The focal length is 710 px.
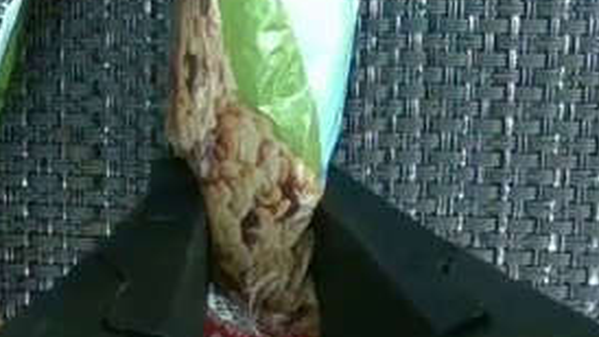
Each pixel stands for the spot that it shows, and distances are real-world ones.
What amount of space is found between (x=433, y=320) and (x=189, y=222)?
3.0cm

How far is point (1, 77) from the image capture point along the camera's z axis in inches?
3.77

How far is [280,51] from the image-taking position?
86 millimetres

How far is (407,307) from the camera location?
7.1 centimetres

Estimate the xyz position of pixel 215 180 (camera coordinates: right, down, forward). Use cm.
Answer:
(-1.1, 0.1, 9.2)

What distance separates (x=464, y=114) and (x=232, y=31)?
0.046m

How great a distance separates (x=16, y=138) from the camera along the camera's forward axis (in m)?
0.113

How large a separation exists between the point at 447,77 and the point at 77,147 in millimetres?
60

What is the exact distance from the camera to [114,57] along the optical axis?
111 mm

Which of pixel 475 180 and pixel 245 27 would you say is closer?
pixel 245 27

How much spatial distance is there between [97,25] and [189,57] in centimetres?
2.9

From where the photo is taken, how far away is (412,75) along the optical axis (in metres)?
0.114

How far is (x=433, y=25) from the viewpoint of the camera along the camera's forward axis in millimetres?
113

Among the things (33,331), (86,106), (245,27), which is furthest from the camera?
(86,106)

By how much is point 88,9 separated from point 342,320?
0.201ft

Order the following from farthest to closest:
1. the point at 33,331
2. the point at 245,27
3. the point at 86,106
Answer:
the point at 86,106, the point at 245,27, the point at 33,331

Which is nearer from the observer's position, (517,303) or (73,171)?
(517,303)

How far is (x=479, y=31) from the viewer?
0.371ft

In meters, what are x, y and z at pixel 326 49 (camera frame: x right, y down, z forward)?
(0.003, -0.015, 0.089)

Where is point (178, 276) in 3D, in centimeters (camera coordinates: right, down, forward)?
(-1.2, 1.0, 7.0)

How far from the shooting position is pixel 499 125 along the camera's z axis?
117mm

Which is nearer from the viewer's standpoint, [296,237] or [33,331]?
[33,331]
